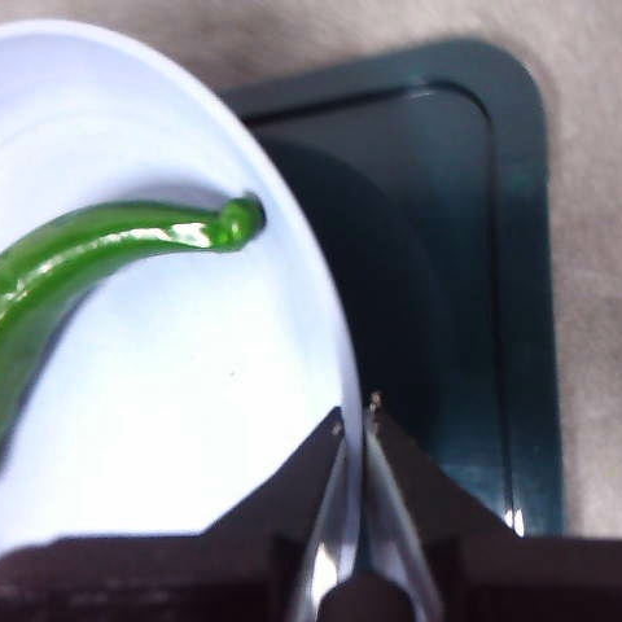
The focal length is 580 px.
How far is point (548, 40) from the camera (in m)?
0.146
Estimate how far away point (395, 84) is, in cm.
15.5
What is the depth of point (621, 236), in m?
0.140
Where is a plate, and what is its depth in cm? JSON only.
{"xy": [200, 363], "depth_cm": 16.8}
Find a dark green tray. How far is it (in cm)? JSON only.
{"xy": [407, 152], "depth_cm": 15.6}
